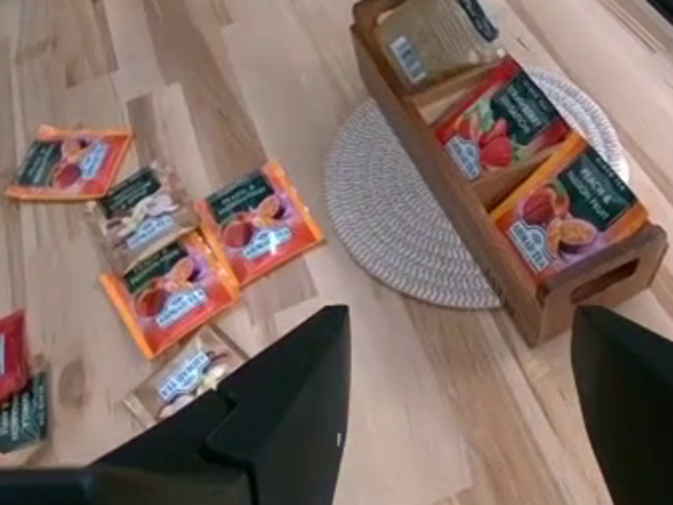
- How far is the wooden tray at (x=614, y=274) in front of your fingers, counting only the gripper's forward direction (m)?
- 0.198m along the approach axis.
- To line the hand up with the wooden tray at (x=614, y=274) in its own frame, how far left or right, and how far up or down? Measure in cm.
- In the gripper's own frame, pointing the fingers straight at the wooden tray at (x=614, y=274) calls for a shift of 9.0cm to the right and 8.5cm down.
